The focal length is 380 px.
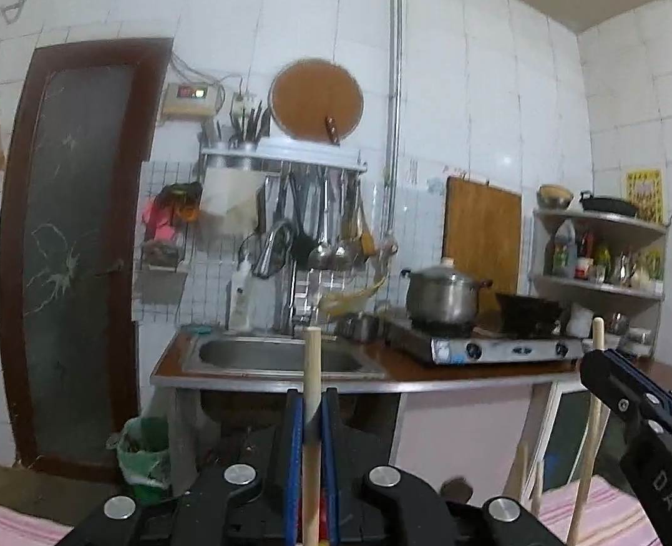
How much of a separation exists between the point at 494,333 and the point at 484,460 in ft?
1.42

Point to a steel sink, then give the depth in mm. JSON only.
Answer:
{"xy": [274, 354], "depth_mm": 1070}

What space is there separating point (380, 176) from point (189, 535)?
1.52 m

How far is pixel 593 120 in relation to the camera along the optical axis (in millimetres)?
1837

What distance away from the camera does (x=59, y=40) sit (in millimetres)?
1099

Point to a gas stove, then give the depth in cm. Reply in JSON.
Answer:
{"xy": [484, 346], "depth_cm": 108.7}

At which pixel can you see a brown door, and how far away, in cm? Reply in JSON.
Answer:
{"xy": [75, 251], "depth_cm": 121.9}

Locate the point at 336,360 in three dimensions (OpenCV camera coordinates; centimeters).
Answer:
(0.3, 24.8, 108.3)

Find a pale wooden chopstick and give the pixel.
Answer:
[309, 531]

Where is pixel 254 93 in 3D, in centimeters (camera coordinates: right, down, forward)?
(-30.0, -69.4, 134.4)

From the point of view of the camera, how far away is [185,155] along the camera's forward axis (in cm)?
128.9

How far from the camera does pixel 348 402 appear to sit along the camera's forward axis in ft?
3.35

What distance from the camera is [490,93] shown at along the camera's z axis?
1.64 m

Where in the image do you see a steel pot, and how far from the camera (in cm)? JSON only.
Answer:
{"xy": [442, 292], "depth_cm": 115.8}

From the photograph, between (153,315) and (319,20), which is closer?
(153,315)

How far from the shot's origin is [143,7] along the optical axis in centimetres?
119.2

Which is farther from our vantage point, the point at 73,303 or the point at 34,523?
the point at 73,303

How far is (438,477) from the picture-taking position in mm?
1043

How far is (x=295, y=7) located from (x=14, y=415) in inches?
84.13

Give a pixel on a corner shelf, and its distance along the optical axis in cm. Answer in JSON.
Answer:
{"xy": [596, 251], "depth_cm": 162.0}

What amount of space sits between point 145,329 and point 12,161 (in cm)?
92.6

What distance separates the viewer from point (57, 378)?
47.91 inches

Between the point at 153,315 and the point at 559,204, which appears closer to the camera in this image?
the point at 153,315
